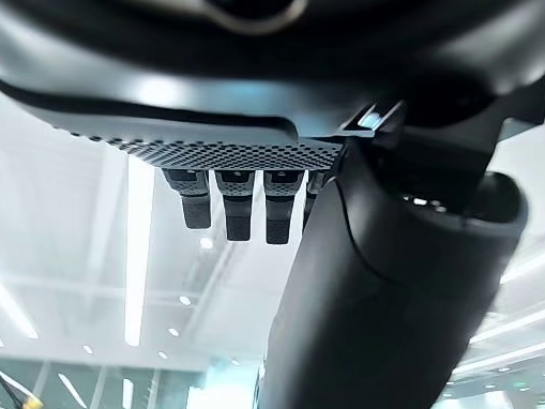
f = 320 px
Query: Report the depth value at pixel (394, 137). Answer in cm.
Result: 6.4
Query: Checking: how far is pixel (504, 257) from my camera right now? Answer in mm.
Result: 59
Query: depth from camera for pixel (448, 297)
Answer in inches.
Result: 2.4
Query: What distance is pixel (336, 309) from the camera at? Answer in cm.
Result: 7.0
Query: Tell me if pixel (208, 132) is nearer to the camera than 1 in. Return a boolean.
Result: false
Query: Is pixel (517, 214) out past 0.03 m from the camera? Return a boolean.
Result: true
